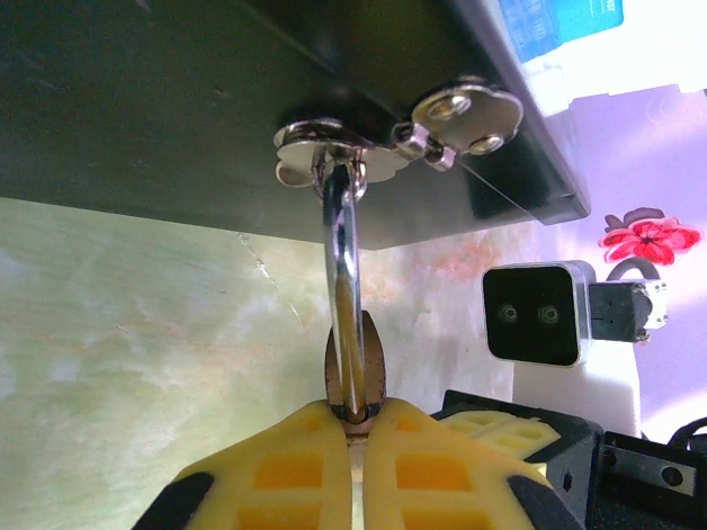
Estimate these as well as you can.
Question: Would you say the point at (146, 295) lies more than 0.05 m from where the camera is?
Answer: Yes.

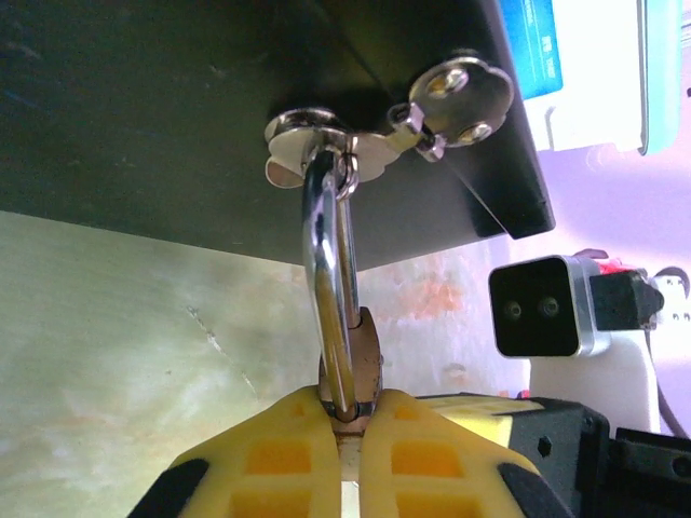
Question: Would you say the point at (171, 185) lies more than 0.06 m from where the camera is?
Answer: Yes.

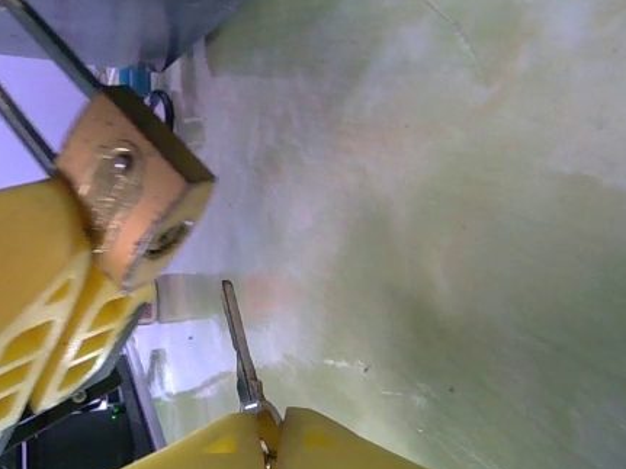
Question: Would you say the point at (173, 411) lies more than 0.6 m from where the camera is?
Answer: No.

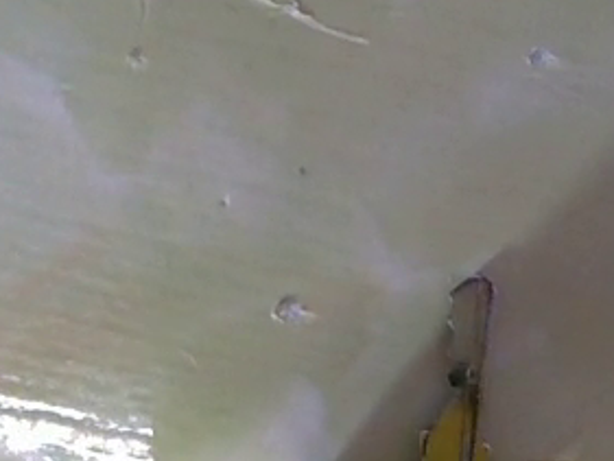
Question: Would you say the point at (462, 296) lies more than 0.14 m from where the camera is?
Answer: No.

